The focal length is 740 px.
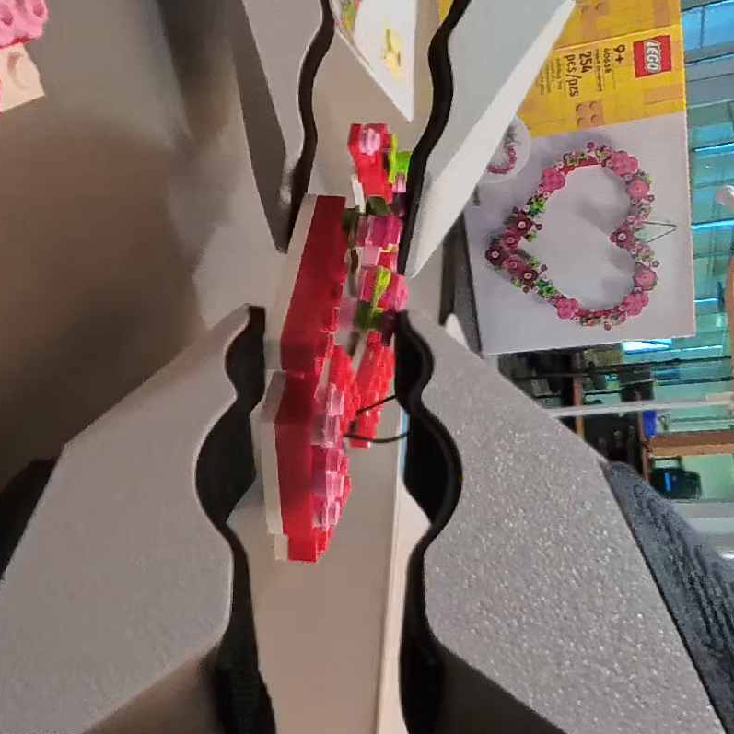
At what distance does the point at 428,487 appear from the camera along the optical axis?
10.6cm

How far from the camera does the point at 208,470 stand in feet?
0.313

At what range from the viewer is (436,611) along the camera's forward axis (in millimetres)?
75

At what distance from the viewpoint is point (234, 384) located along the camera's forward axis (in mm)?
109

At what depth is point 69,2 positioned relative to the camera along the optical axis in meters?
0.135

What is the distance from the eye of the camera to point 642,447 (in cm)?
496.7

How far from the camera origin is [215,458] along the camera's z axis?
9.9cm

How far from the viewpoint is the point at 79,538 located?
0.082 meters

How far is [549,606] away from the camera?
7.6cm
